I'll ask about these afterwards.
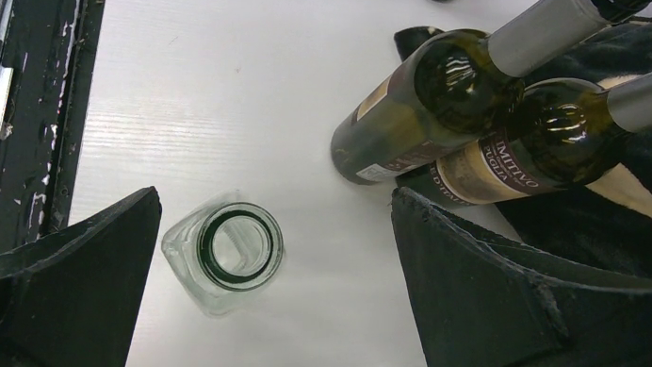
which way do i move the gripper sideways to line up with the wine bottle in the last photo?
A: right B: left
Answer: A
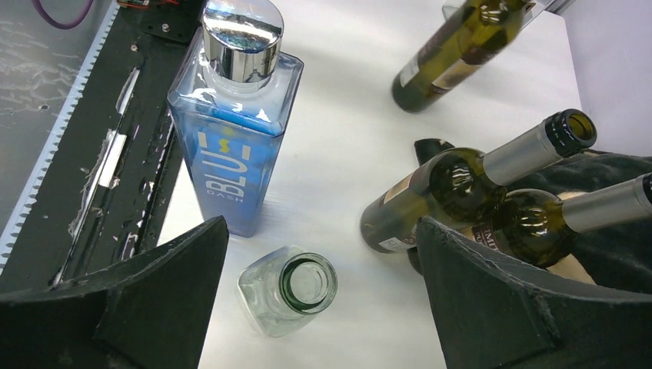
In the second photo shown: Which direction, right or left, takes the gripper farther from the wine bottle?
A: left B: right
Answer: A
